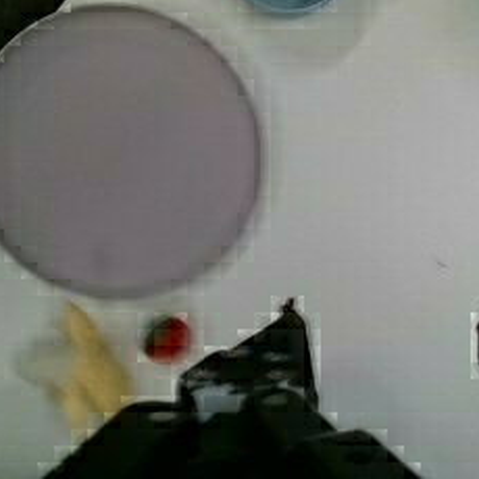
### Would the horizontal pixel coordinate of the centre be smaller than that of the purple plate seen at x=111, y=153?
no

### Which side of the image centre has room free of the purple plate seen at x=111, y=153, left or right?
right

